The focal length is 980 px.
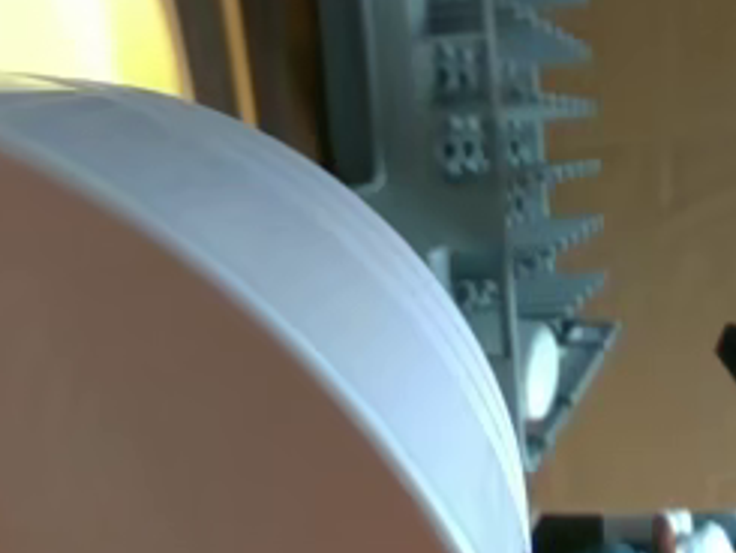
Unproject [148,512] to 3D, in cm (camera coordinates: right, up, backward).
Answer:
(-3.0, -3.3, -14.0)

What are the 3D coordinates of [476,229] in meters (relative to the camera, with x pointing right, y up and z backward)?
(0.060, 0.025, -0.523)

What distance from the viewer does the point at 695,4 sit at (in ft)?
3.168

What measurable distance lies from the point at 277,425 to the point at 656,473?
99.1cm

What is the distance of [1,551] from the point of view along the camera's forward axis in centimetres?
14.7

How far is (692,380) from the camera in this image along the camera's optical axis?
39.79 inches

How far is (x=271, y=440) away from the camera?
12.6cm

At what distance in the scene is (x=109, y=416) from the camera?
13.7 centimetres

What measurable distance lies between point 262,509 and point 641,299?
0.939 metres

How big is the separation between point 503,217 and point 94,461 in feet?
1.302

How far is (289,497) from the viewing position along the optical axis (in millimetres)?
129

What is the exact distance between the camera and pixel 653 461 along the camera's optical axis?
103.6 centimetres

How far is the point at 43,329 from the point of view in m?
0.134

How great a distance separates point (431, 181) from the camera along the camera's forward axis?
1.734 feet

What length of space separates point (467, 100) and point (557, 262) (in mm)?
558

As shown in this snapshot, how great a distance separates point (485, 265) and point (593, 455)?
59.9 centimetres

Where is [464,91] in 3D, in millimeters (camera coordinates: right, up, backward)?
(52, 98, -518)
